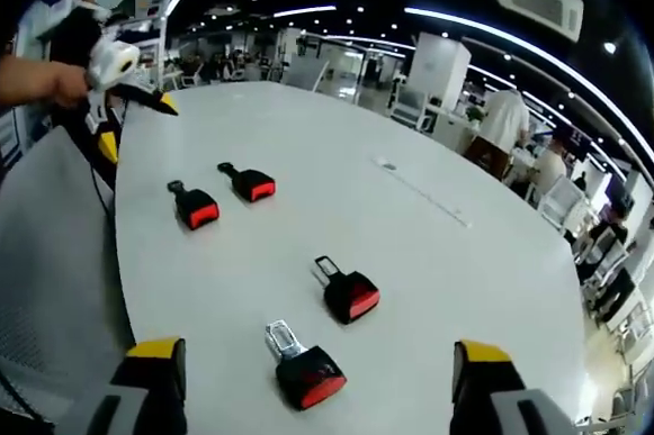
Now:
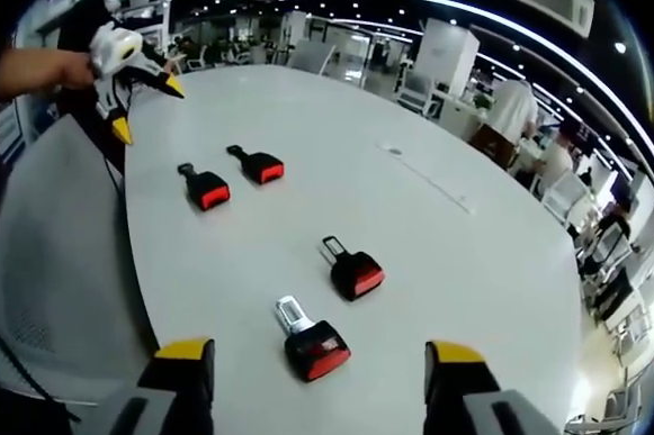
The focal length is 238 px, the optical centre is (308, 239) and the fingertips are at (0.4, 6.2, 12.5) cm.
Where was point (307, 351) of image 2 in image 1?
[299, 378]
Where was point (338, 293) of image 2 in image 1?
[332, 316]
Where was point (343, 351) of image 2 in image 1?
[338, 377]
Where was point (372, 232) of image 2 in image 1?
[366, 250]
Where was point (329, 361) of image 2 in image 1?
[323, 388]
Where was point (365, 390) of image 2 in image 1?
[362, 417]
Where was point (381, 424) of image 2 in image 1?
out of view
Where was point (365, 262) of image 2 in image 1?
[360, 283]
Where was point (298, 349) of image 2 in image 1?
[290, 376]
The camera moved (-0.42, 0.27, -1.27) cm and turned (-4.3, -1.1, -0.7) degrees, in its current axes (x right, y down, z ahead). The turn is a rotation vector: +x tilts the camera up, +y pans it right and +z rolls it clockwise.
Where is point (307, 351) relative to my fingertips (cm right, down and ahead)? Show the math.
Match in image 1: (299, 378)
Lens distortion: too large to triangulate
Depth by eye ~ 19.1 cm
Right of the camera ~ -0.1 cm
Down from the camera ~ 9.8 cm
Offset = (right, down, depth) - fingertips = (-0.1, 9.8, 19.1) - (0.4, 6.2, 12.5) = (-0.5, 3.6, 6.6) cm
Between the fingers? no
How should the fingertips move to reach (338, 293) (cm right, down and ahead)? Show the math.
Match in image 1: (332, 316)
Lens distortion: small
Corrected for the turn = (332, 316) rotated by (4.3, 1.1, 0.7) degrees = (335, 297)
Parallax in y = 297 - 293 = 4 px, too small to triangulate
Depth by eye ~ 26.3 cm
Right of the camera ~ 3.4 cm
Down from the camera ~ 6.2 cm
Offset = (right, down, depth) - fingertips = (3.4, 6.2, 26.3) - (0.4, 6.2, 12.5) = (3.0, 0.0, 13.8) cm
Between the fingers? no
